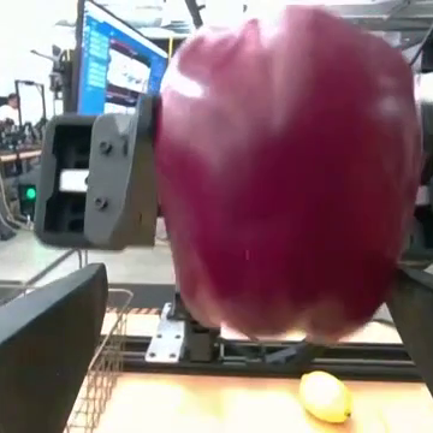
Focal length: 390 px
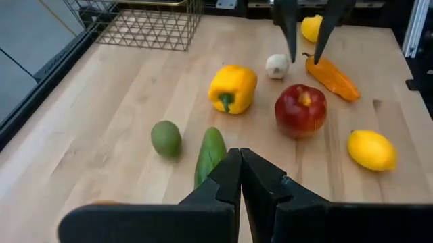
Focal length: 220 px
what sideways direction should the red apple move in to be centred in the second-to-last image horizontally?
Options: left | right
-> left
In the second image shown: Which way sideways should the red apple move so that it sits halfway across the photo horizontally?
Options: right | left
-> left
